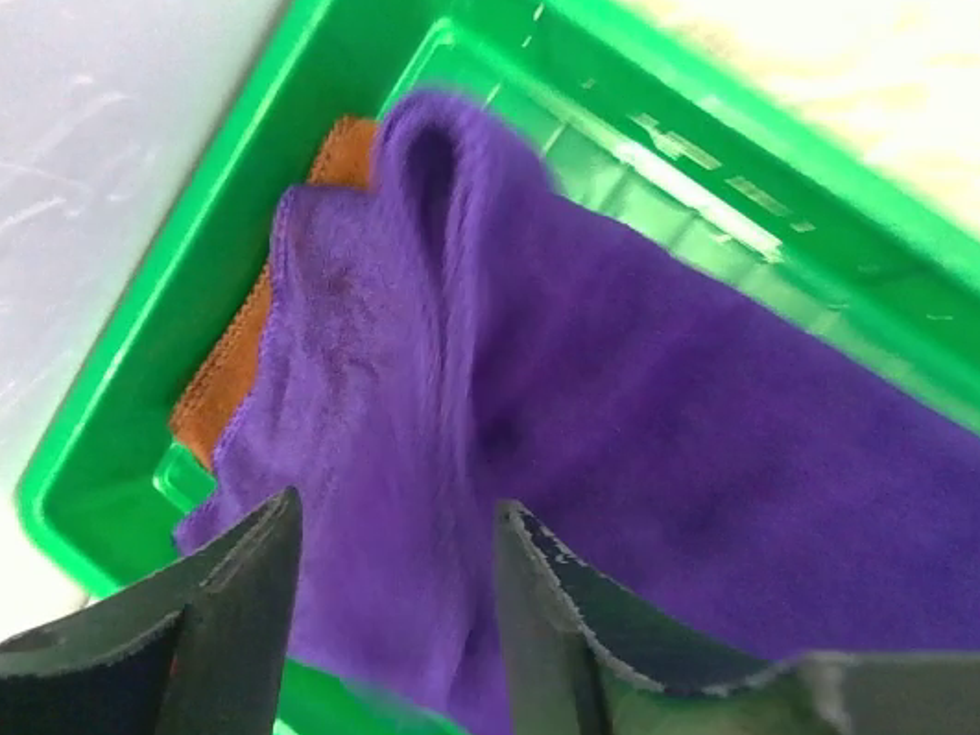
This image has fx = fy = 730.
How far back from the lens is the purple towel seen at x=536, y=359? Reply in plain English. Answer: The purple towel seen at x=536, y=359 lies at roughly 21.6 cm from the camera.
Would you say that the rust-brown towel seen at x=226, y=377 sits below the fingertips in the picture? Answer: No.
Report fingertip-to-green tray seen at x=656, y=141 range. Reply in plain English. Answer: Straight-line range from the fingertips to the green tray seen at x=656, y=141: 15.8 cm.
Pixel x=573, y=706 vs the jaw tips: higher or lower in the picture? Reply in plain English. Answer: Pixel x=573, y=706 is lower in the picture.
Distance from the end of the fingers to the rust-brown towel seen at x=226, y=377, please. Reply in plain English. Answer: The rust-brown towel seen at x=226, y=377 is located 14.3 cm from the end effector's fingertips.
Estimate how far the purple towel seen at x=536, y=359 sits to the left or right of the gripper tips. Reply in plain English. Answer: The arm's lateral step to align the jaws with the purple towel seen at x=536, y=359 is 3.8 cm right.
